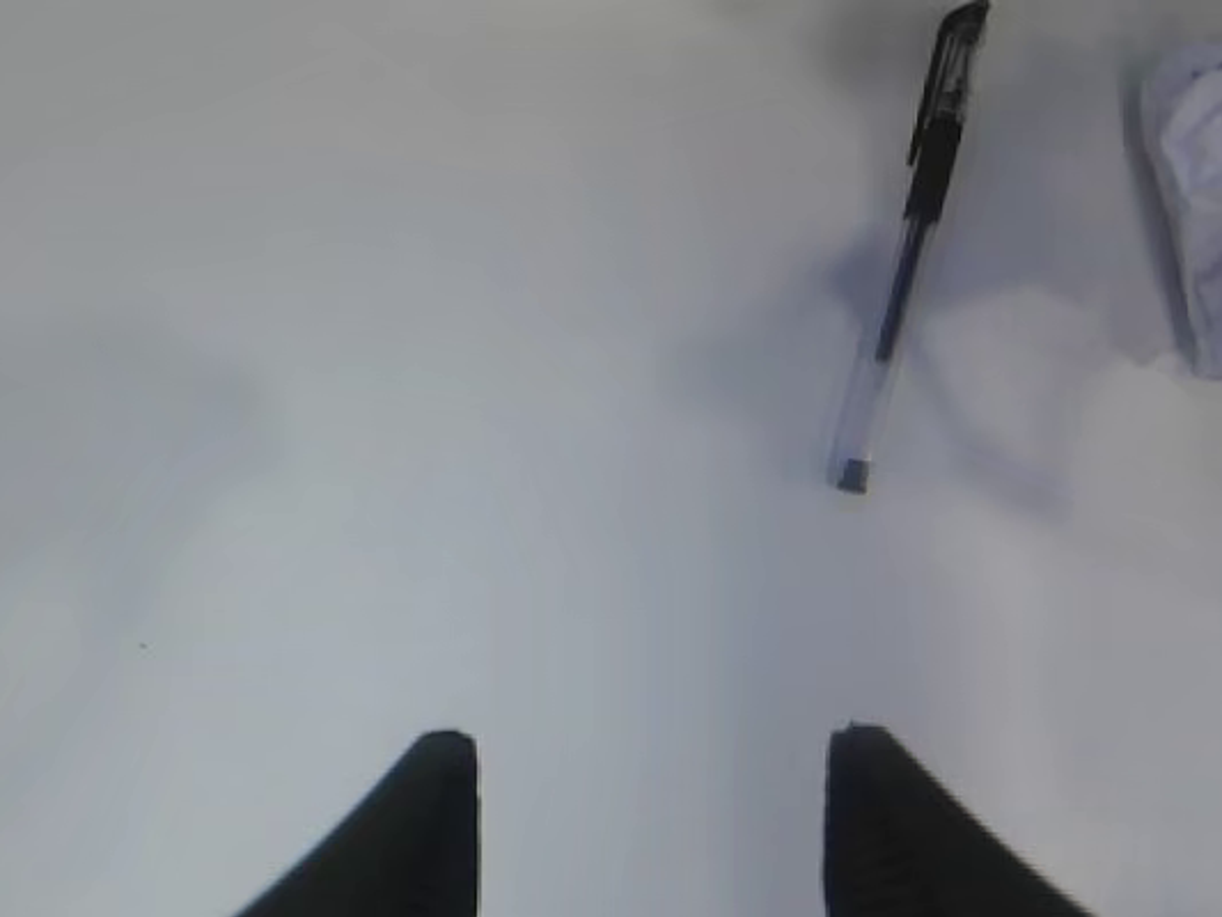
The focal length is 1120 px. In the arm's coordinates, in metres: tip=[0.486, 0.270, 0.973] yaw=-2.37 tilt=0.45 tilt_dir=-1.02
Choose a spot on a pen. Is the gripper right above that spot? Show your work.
Pen: pixel (950, 69)
Going straight down, the gripper lands at: (570, 672)
Error right in the picture ≈ 0.109 m
Error up in the picture ≈ 0.176 m
Picture right, in the arm's axes = (cos(yaw), sin(yaw)) = (cos(-2.37), sin(-2.37)) = (-0.717, -0.697)
Picture up, in the arm's axes = (-sin(yaw), cos(yaw)) = (0.697, -0.717)
Move = error right × picture right + error up × picture up = 0.109 × (-0.717, -0.697) + 0.176 × (0.697, -0.717) = (0.045, -0.202) m
Target = tip + move = (0.486, 0.270) + (0.045, -0.202) = (0.531, 0.068) m
Distance to move = √(0.045² + (-0.202)²) = 0.207 m
Lined up (within 0.02 m)? 0.207 ≥ 0.02, so no
